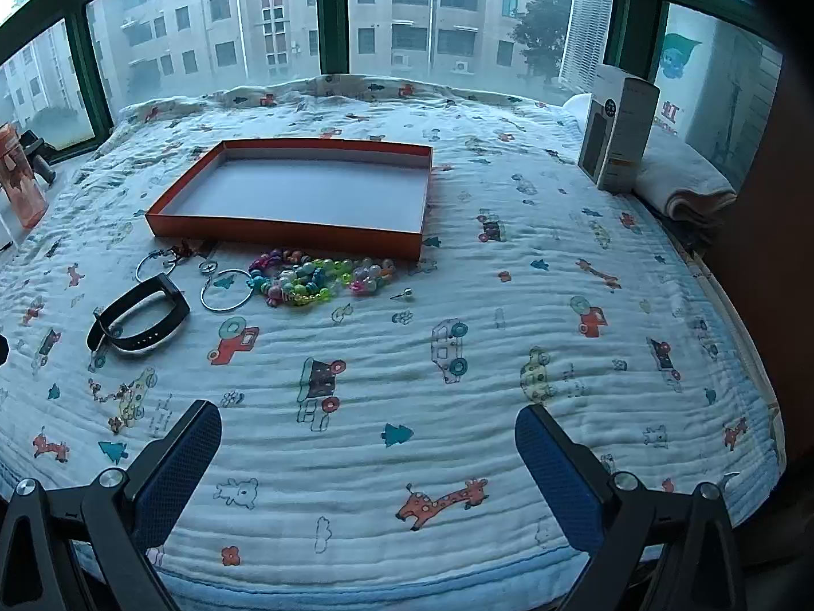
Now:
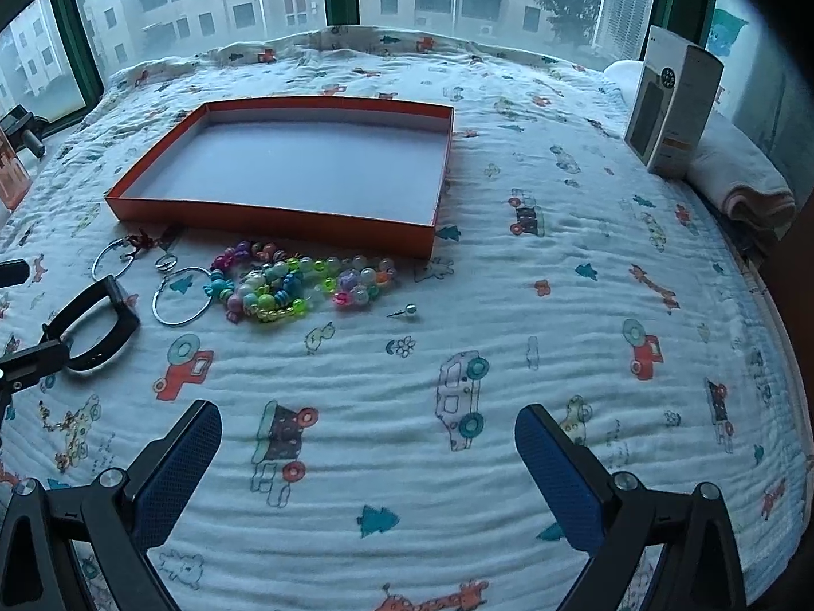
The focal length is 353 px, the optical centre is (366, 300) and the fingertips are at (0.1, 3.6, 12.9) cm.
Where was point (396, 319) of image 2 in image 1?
[397, 300]
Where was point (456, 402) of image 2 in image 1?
[446, 351]
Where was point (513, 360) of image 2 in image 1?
[486, 324]
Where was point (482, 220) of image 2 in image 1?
[457, 232]
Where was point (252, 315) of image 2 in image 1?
[289, 300]
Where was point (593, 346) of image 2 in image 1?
[547, 314]
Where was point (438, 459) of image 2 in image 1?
[437, 389]
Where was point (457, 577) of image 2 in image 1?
[462, 476]
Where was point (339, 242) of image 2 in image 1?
[349, 249]
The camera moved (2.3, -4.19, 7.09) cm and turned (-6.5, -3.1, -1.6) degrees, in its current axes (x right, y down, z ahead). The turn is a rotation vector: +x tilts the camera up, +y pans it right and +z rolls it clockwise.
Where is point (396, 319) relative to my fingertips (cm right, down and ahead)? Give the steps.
Same point in image 1: (397, 300)
Lens distortion: small
With the camera's turn undone = (397, 300) rotated by (6.5, 3.1, 1.6) degrees = (417, 261)
Disparity in y = 261 − 319 = -58 px
Pixels from centre = 261 − 300 = -39 px
Depth = (focal length × move down − pixels from centre × move ahead) ÷ disparity = (353 × (-4.19) − (-39) × 7.09) ÷ (-58) = (-1479.07 − (-276.51)) ÷ (-58) = -1202.56 ÷ (-58) = 20.7 cm
Right of the camera = (x − centre x) × depth ÷ focal length = (396 − 366) × 20.7 ÷ 353 = 1.8 cm
Down from the camera = (y − centre y) × depth ÷ focal length = (319 − 300) × 20.7 ÷ 353 = 1.1 cm
Offset = (right, down, depth) − fingertips = (1.8, 1.1, 20.7) − (0.1, 3.6, 12.9) = (1.7, -2.5, 7.8) cm
Between the fingers? no
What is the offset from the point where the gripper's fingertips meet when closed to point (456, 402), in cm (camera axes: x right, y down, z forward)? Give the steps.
Same point in image 1: (446, 351)
Lens distortion: small
With the camera's turn undone = (446, 351) rotated by (6.5, 3.1, 1.6) degrees = (465, 314)
Disparity in y = 314 − 402 = -88 px
Pixels from centre = 314 − 300 = 14 px
Depth = (focal length × move down − pixels from centre × move ahead) ÷ disparity = (353 × (-4.19) − 14 × 7.09) ÷ (-88) = (-1479.07 − 99.26) ÷ (-88) = -1578.33 ÷ (-88) = 17.9 cm
Right of the camera ≈ 4.9 cm
Down from the camera ≈ 5.5 cm
Offset = (right, down, depth) − fingertips = (4.9, 5.5, 17.9) − (0.1, 3.6, 12.9) = (4.8, 1.9, 5.0) cm
Between the fingers? no
